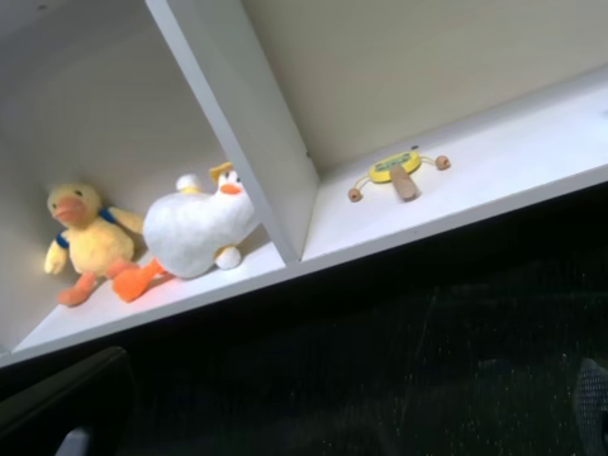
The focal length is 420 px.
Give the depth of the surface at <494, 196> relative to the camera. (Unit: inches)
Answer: about 11.2 inches
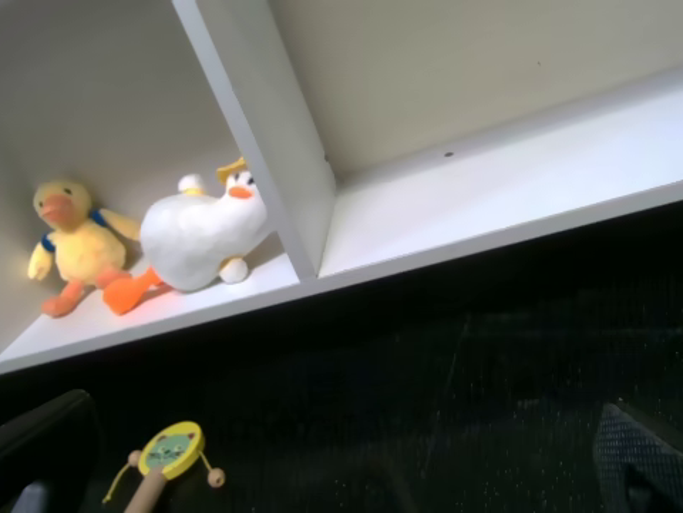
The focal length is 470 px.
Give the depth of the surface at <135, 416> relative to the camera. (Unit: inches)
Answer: about 16.0 inches
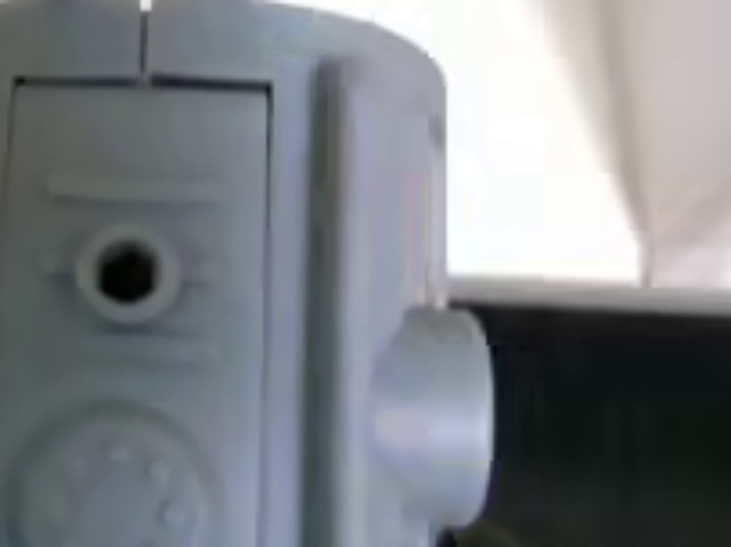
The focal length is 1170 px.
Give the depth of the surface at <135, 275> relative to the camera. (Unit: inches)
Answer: about 3.2 inches
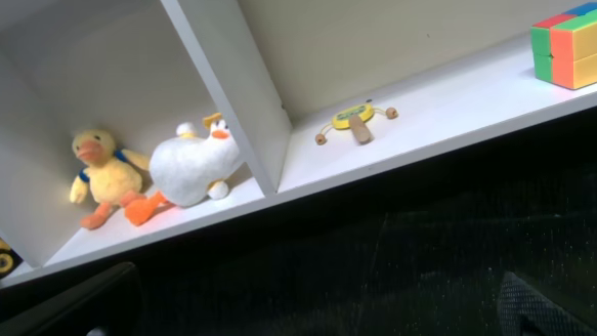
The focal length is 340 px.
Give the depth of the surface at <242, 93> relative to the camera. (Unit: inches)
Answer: about 12.7 inches
